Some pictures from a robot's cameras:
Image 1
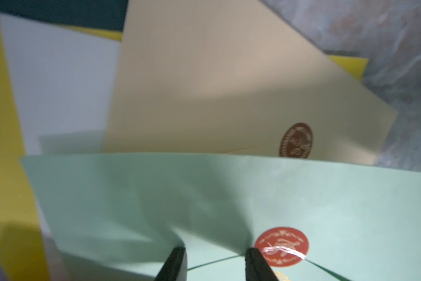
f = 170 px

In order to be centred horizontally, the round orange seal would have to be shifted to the left.
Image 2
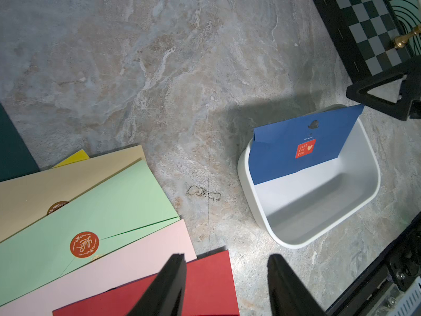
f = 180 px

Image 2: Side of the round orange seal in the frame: left.
